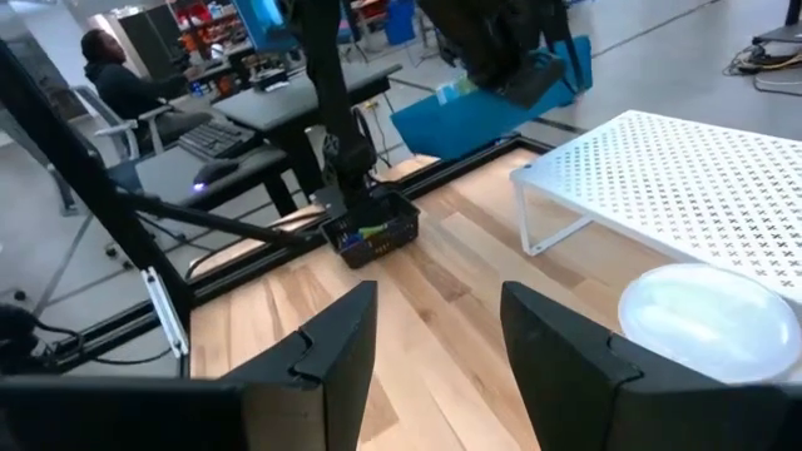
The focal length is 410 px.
The real-world width of the small black basket is close to 156mm.
A string stretched from the white perforated board seen at (692, 182) to the small black basket seen at (391, 208) would measure 470mm.
From where the picture was taken, the small black basket is about 762mm away.
